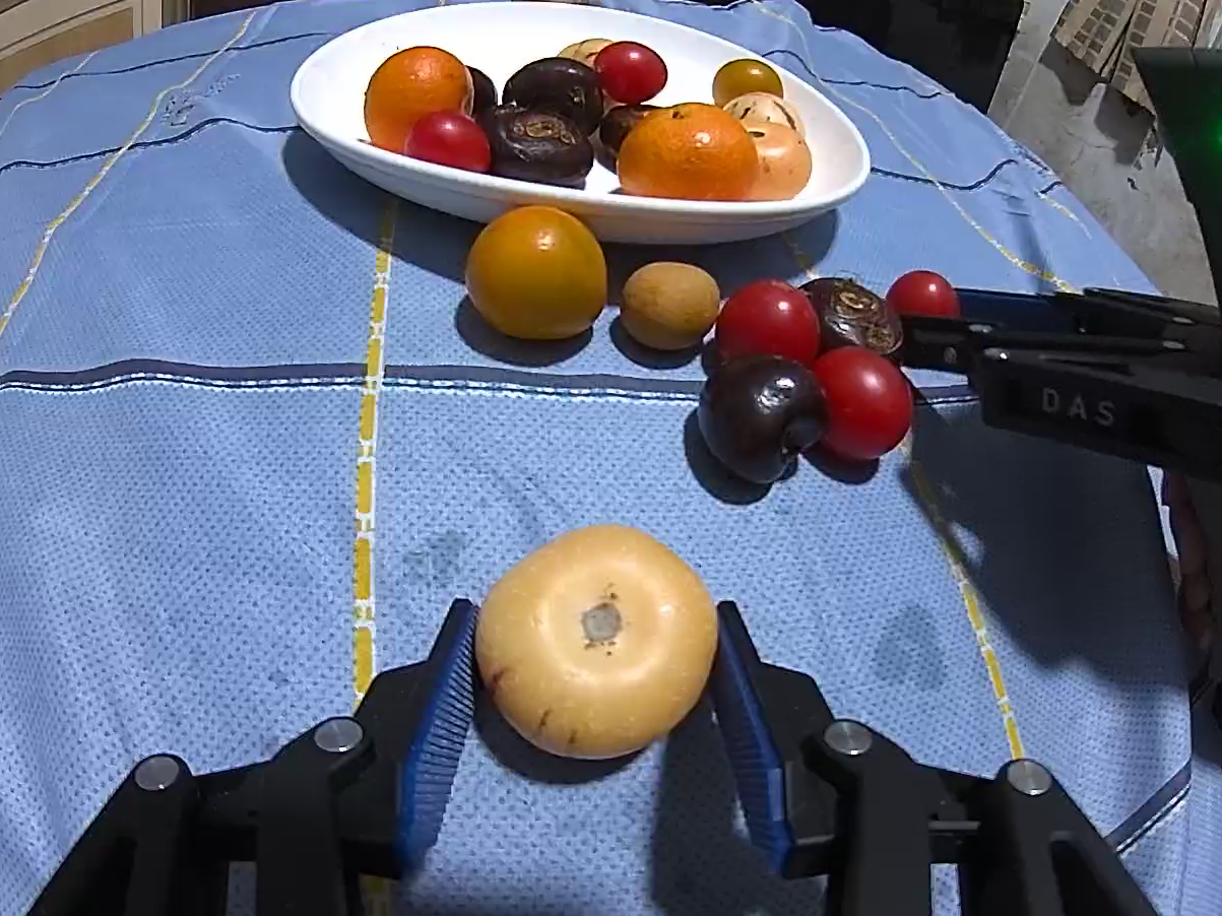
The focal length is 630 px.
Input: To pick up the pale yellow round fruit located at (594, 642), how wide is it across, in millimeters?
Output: 41 millimeters.
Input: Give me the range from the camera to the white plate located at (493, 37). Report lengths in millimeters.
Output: 291 millimeters.
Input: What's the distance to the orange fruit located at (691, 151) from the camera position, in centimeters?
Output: 17.7 centimeters.
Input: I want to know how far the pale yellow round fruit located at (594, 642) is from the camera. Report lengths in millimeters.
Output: 96 millimeters.
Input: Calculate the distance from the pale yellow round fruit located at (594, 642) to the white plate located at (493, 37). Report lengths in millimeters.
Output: 339 millimeters.
